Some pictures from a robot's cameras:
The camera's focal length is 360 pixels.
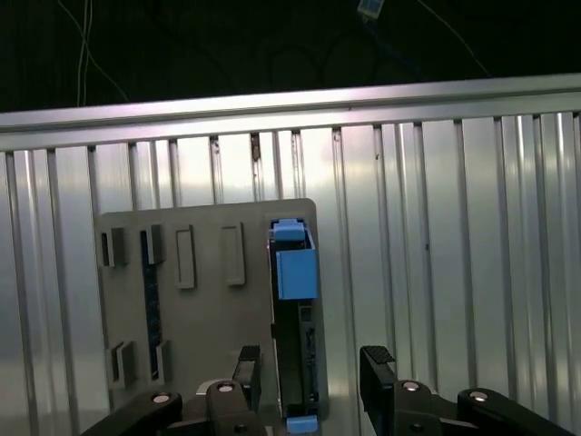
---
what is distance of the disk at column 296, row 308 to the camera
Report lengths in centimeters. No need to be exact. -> 20
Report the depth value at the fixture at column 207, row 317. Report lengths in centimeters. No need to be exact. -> 34
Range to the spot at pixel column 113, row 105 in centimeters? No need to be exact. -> 35
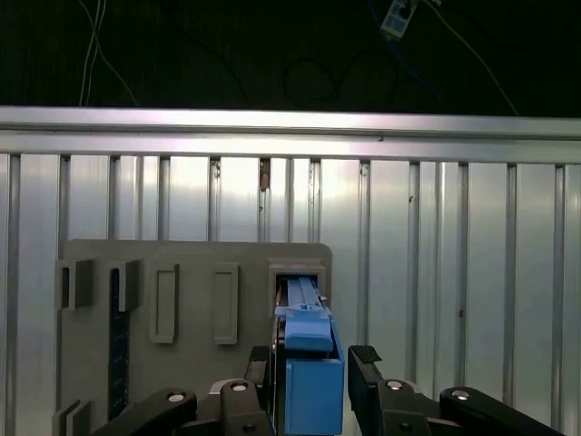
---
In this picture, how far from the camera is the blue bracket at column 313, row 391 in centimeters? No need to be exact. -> 13
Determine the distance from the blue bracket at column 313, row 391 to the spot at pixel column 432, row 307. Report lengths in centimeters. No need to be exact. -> 20
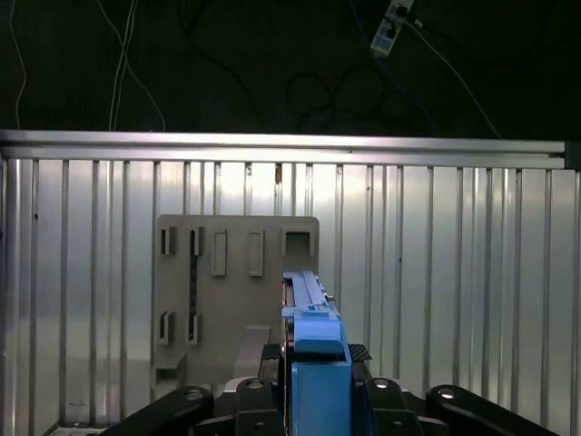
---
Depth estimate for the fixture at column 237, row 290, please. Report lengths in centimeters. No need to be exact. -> 46
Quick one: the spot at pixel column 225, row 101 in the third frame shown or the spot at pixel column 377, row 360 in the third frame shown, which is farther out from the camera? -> spot at pixel column 225, row 101 in the third frame shown
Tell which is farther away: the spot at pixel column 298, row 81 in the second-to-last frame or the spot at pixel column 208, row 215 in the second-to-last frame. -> spot at pixel column 298, row 81 in the second-to-last frame
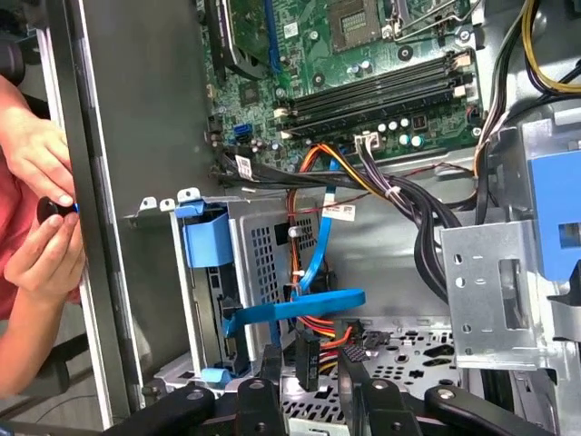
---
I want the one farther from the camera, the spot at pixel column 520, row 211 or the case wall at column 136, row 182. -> case wall at column 136, row 182
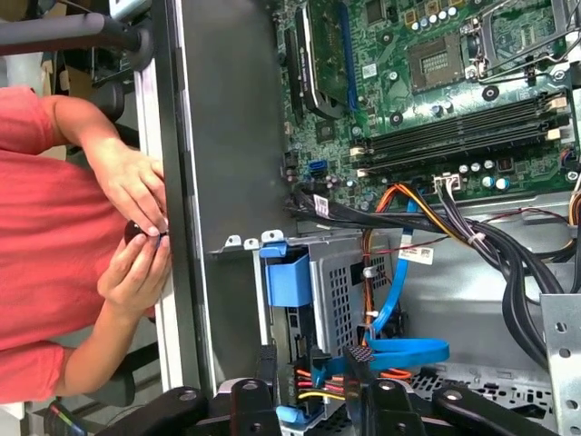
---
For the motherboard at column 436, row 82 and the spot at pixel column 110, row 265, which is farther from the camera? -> spot at pixel column 110, row 265
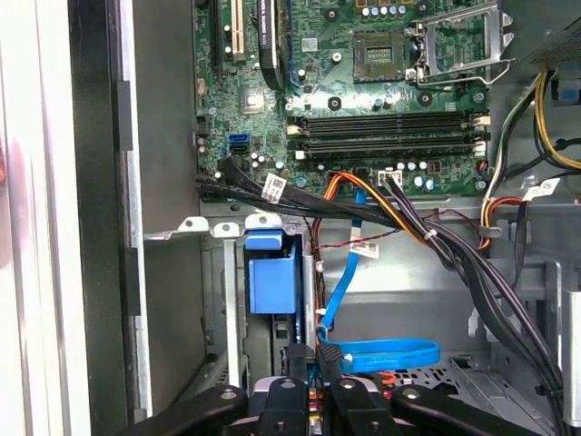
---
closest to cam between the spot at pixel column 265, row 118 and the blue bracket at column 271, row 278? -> blue bracket at column 271, row 278
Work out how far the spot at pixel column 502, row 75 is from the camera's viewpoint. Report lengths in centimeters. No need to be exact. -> 28
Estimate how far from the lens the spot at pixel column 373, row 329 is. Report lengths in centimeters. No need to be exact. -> 33
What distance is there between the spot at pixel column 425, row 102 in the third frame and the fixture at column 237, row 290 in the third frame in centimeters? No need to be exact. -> 115
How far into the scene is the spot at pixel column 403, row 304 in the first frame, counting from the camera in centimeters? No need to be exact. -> 36
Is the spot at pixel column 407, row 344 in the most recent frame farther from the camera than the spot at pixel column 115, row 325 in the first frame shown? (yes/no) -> No
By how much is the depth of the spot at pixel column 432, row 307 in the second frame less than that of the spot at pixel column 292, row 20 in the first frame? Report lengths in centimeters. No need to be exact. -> 89
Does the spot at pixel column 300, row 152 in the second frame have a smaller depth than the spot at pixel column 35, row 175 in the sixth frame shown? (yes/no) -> Yes
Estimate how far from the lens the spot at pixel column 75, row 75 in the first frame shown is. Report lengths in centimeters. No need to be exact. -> 118
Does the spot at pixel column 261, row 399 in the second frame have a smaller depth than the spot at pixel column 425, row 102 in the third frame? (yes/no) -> Yes
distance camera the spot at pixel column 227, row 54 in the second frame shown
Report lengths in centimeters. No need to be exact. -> 113
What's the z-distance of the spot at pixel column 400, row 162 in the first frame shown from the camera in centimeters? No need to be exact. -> 36
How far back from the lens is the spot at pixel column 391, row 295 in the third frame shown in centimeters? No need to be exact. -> 47
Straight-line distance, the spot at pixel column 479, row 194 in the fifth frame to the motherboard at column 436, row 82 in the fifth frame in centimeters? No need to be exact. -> 10
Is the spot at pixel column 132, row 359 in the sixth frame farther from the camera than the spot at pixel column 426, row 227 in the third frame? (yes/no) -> No
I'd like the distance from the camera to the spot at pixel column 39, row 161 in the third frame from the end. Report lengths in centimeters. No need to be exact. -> 45
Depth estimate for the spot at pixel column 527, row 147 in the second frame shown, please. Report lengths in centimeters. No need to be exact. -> 29
